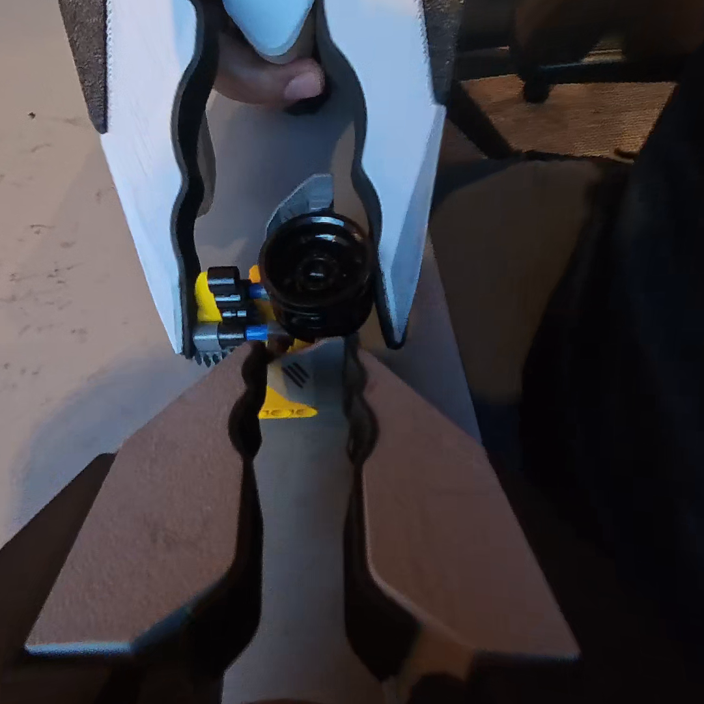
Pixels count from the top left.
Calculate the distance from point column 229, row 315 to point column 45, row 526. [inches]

Just about 3.6in.

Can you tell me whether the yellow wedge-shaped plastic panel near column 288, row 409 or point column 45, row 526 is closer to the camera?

Point column 45, row 526 is closest.

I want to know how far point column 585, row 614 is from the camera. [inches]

Its depth is about 2.7in.

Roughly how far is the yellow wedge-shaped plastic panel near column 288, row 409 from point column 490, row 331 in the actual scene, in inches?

Just about 6.5in.

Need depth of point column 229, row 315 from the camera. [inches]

Point column 229, row 315 sits about 6.2in away.

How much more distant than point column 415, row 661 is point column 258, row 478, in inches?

Depth difference is 3.9in.

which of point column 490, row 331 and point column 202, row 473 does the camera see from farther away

Point column 490, row 331 is deeper.

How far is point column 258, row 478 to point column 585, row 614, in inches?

approx 4.6in

